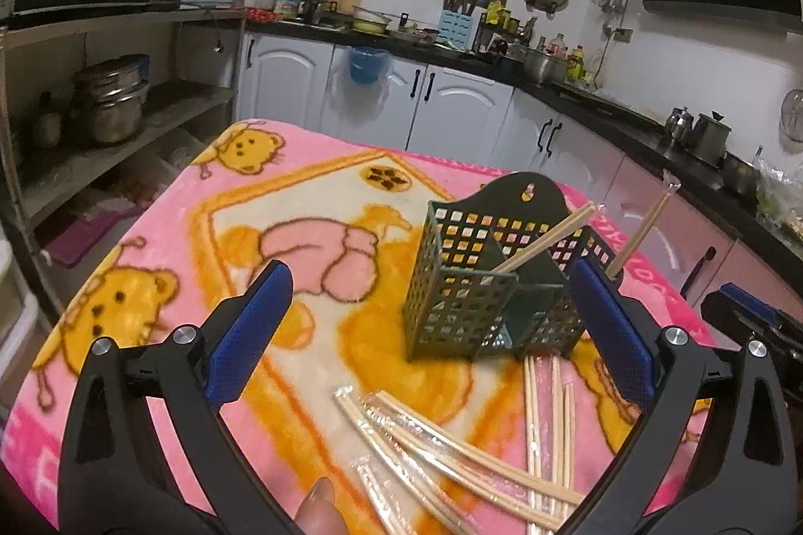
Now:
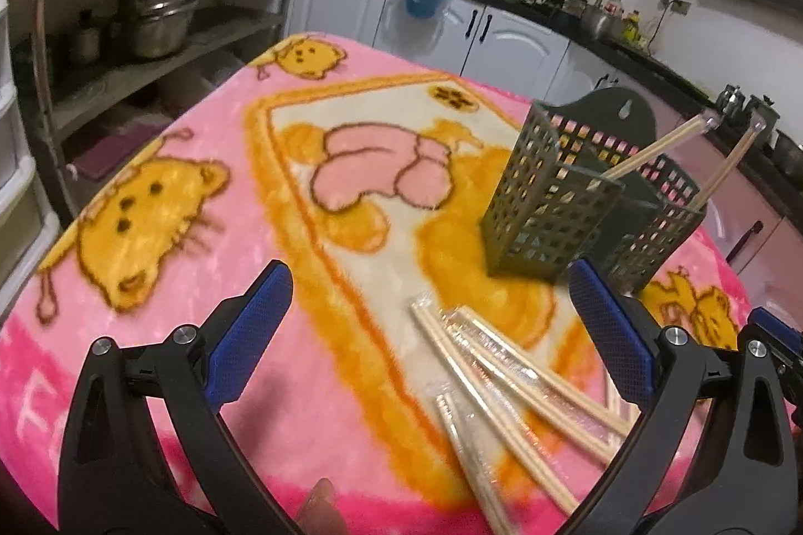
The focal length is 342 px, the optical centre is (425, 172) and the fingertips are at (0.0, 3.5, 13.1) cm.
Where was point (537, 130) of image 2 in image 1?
[430, 235]
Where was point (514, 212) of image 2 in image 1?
[419, 308]
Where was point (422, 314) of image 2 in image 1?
[343, 400]
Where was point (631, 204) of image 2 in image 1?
[533, 289]
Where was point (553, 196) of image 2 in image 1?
[448, 294]
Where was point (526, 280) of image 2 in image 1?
[444, 361]
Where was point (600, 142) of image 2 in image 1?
[506, 226]
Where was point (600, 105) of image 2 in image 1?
[502, 193]
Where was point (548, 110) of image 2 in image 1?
[447, 208]
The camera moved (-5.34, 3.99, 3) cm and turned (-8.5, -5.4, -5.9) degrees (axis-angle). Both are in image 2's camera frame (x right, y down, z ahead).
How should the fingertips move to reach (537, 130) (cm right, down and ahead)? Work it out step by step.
Same point in image 1: (430, 235)
Lens distortion: small
Without the rotation = (430, 235) rotated by (8.5, 5.4, 5.9) degrees = (458, 186)
Disparity in x = 458 - 537 = -79 px
Pixels from centre = 458 - 425 = 33 px
Depth = (focal length * move right - pixels from centre * move ahead) / disparity = (342 * (-5.34) - 33 * 3) / (-79) = (-1826.28 - 99) / (-79) = -1925.28 / (-79) = 24.4 cm
Right of the camera: about 8.3 cm
Down from the camera: about -3.1 cm
From the fingertips = (right, down, depth) - fingertips = (8.3, -3.1, 24.4) - (0.0, 3.5, 13.1) = (8.3, -6.6, 11.3) cm
If I closed now, would that point be between the fingertips? no
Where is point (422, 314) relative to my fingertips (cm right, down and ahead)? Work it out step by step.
Same point in image 1: (343, 400)
Lens distortion: too large to triangulate
Depth by eye: about 20.6 cm
Right of the camera: about -0.2 cm
Down from the camera: about 9.1 cm
From the fingertips = (right, down, depth) - fingertips = (-0.2, 9.1, 20.6) - (0.0, 3.5, 13.1) = (-0.2, 5.6, 7.5) cm
If I closed now, would that point be between the fingertips? no
